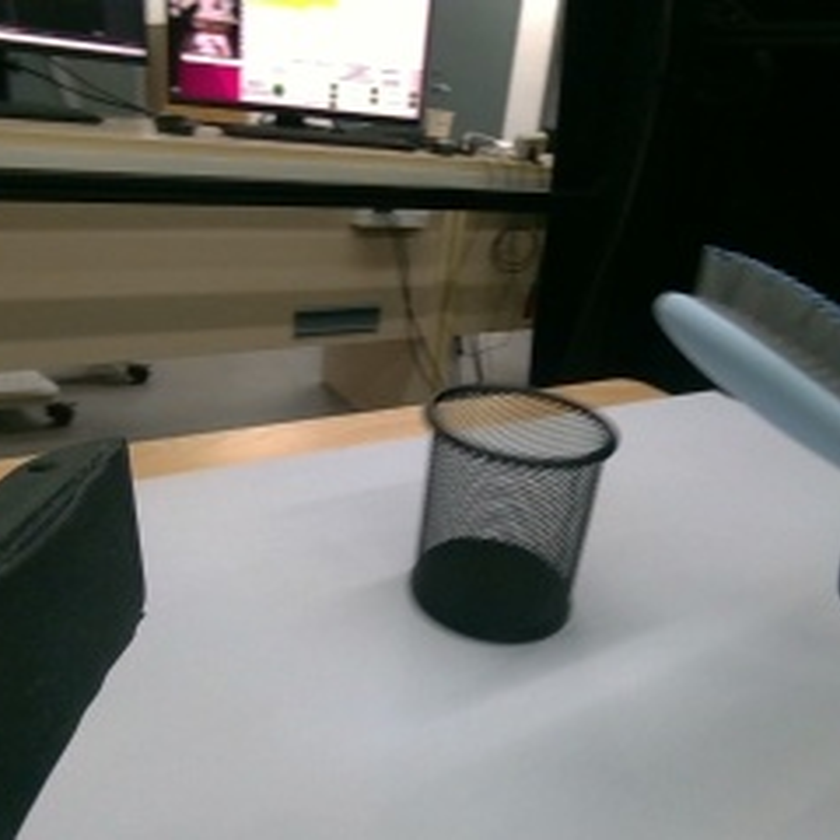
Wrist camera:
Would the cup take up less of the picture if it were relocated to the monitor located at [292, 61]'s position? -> yes
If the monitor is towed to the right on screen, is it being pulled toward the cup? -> yes
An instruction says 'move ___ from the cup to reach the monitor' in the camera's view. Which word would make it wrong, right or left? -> right
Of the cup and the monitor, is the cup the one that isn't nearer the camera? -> no
